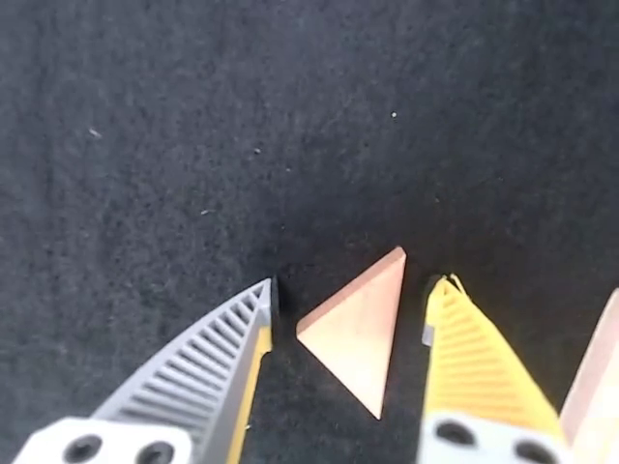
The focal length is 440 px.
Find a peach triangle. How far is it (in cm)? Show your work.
Location: (346, 333)
Endpoints: (302, 319), (393, 333)
Size in pixels = √((393 − 302)² + (333 − 319)²) = 92 px
Actual size ≈ 2.4 cm
Distance from the camera = focal length × actual size / size in pixels = 440 × 2.4 / 92 = 11.5 cm
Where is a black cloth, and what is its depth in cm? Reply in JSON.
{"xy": [200, 149], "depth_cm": 10.3}
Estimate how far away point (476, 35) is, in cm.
9.7
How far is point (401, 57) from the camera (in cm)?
9.8
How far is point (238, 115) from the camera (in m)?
0.10
